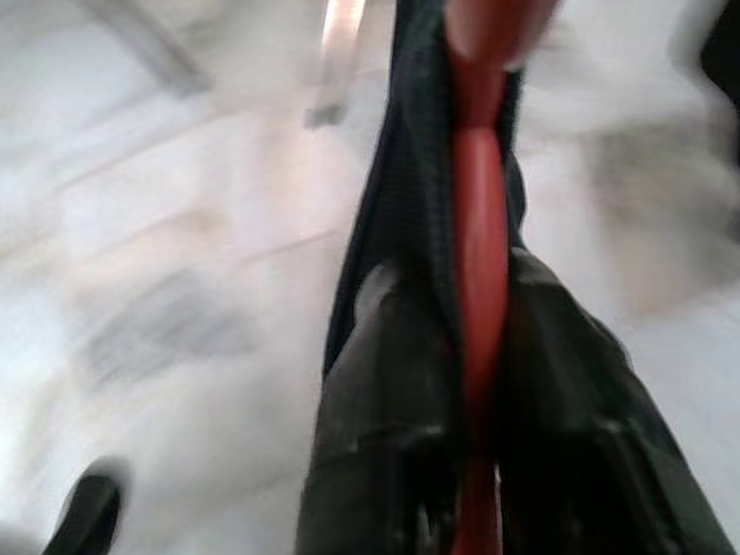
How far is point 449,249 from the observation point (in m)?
0.072

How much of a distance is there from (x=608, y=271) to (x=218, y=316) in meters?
0.606

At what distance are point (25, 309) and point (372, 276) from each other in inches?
34.73

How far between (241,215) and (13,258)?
0.355 metres

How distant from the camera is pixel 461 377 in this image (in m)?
0.063

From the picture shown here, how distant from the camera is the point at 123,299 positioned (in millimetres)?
799

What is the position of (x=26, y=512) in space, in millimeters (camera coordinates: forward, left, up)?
(707, 445, -305)

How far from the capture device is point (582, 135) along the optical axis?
88.0cm

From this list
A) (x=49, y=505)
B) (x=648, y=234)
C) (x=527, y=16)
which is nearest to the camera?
(x=527, y=16)

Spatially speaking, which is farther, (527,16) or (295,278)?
(295,278)

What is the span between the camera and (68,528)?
2.185ft

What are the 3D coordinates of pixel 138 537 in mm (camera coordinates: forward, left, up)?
(693, 296, -333)

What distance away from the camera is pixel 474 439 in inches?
2.68

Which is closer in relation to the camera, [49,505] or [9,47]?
[49,505]

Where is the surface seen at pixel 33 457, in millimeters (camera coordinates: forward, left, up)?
(730, 453, -242)

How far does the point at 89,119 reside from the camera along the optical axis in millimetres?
901

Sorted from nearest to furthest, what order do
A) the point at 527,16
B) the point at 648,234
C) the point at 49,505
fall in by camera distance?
1. the point at 527,16
2. the point at 49,505
3. the point at 648,234

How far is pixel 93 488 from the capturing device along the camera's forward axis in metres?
0.700

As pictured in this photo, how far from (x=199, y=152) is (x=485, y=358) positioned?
88.9 centimetres

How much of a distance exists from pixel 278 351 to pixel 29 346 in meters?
0.364

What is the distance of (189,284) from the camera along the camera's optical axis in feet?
2.645

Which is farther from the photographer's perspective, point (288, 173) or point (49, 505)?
point (288, 173)
